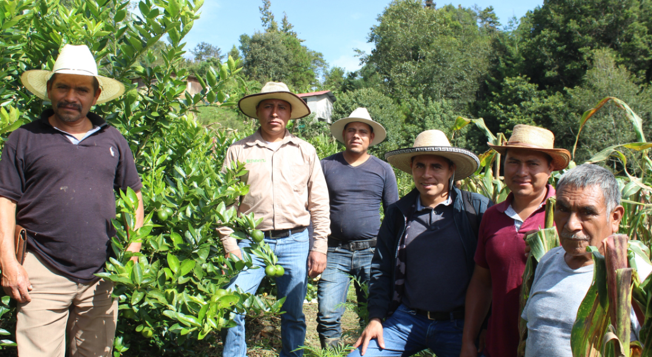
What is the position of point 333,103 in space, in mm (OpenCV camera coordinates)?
(586, -5851, 34851)

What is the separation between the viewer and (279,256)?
10.0 feet

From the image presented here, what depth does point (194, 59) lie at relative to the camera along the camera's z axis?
75.0m

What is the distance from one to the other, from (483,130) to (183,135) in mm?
2435

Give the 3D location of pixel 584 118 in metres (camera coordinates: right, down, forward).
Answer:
(1.48, -0.34, 2.57)

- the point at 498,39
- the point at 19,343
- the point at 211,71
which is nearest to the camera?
the point at 19,343

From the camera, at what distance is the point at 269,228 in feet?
9.94

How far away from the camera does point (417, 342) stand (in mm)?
2392

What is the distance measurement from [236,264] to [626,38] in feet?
121

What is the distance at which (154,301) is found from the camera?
80.4 inches

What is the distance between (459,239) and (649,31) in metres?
36.6

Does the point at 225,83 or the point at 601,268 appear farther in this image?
the point at 225,83

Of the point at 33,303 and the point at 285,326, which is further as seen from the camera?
the point at 285,326

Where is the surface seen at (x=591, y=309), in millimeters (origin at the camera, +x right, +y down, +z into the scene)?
(747, 369, 1257)

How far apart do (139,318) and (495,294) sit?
5.90 ft

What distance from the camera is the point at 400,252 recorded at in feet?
8.30

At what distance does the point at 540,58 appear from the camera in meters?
33.0

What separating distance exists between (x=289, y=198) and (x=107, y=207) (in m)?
1.21

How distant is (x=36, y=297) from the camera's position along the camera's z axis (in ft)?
6.88

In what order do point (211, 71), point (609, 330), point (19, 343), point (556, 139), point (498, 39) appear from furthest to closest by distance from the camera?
point (498, 39) → point (556, 139) → point (211, 71) → point (19, 343) → point (609, 330)

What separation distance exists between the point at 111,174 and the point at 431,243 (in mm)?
1788

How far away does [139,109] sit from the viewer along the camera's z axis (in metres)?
2.92
